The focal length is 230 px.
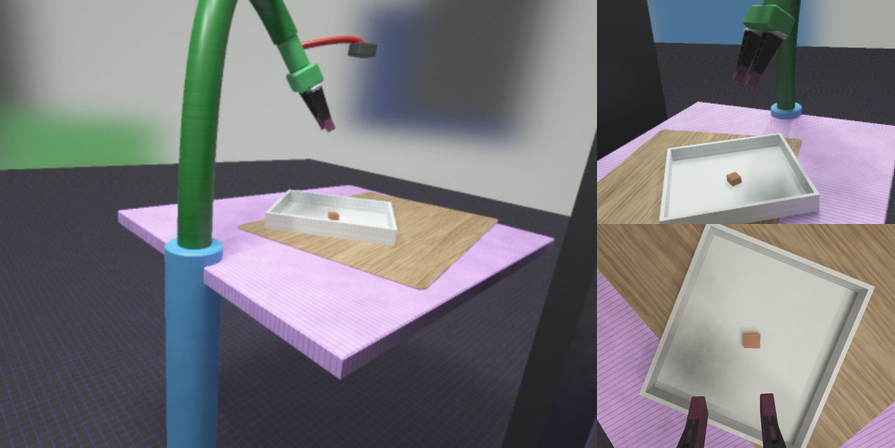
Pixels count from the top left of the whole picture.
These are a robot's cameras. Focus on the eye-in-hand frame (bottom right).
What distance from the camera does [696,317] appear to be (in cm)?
34.8

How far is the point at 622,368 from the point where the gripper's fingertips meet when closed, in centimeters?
28.1

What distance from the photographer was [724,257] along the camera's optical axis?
0.344 metres

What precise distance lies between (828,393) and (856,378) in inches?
2.54

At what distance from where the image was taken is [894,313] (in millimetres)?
342

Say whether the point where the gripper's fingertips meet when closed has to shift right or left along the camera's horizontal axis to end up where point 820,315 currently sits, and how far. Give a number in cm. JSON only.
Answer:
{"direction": "right", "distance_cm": 12.0}

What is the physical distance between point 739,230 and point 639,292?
0.179 m

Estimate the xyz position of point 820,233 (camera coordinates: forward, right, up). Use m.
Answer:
(0.341, 0.111, 0.152)

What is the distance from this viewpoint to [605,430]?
363 millimetres

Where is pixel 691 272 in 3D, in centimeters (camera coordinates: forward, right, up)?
(31.6, -7.5, 8.8)

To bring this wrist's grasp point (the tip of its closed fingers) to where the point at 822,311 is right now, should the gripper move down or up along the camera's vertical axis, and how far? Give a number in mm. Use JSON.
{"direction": "up", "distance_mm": 80}

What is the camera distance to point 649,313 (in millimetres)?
353

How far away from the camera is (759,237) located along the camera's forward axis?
34.4cm

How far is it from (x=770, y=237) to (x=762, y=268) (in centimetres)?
4.8

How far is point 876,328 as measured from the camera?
0.343 meters

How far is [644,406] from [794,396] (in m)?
0.233

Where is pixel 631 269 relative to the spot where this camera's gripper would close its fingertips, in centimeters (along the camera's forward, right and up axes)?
(20.3, -16.7, 14.7)

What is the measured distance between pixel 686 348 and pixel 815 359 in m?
0.197

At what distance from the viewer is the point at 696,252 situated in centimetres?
31.5

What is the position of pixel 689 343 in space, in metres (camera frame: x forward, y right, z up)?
(0.350, -0.086, -0.011)

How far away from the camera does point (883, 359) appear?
0.345 metres

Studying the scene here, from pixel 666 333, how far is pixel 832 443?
11.71 inches
